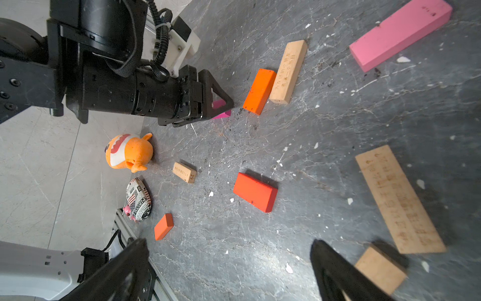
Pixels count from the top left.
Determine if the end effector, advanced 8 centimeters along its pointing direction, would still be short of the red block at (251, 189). yes
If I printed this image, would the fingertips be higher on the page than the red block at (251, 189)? no
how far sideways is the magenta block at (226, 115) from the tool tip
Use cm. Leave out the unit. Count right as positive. -1.2
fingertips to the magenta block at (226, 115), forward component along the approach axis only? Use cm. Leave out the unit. 24.2
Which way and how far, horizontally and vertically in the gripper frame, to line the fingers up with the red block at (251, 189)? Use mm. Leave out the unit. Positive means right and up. (25, -58)
